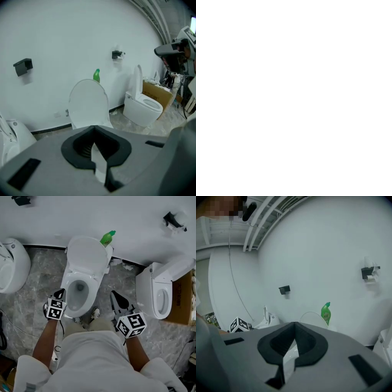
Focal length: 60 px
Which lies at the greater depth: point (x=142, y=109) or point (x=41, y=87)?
Point (x=142, y=109).

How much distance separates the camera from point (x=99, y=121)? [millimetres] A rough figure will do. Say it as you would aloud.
Five hundred fifty-eight millimetres.

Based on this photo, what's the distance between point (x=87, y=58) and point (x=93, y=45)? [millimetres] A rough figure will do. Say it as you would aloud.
One hundred eighty-four millimetres.

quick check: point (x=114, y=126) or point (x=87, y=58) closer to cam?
Point (x=87, y=58).

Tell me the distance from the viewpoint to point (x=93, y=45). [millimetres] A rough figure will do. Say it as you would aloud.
Five hundred thirty-one millimetres.

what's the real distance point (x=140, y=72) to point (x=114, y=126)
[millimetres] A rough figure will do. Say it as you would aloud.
One thousand ninety-six millimetres.

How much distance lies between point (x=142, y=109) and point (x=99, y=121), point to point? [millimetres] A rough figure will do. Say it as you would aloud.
Seven hundred twenty-six millimetres.

